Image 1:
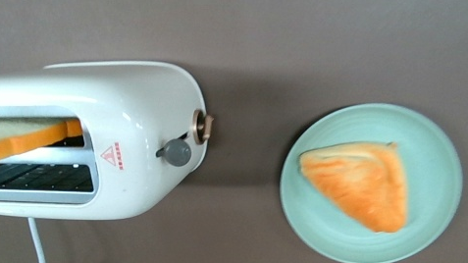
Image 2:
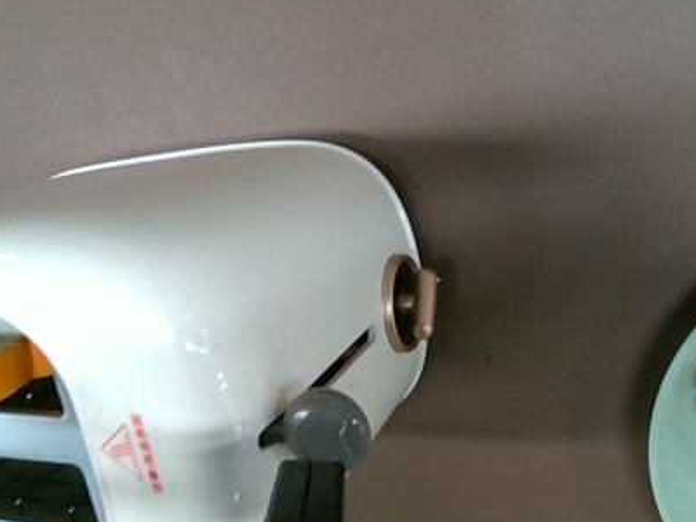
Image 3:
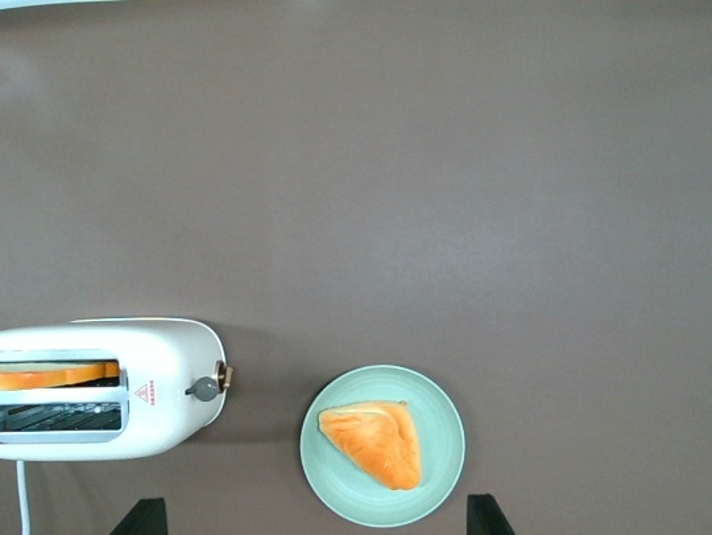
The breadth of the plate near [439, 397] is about 201 mm.
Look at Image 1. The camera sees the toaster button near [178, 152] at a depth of 324 mm.
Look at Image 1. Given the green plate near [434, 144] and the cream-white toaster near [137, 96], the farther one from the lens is the green plate.
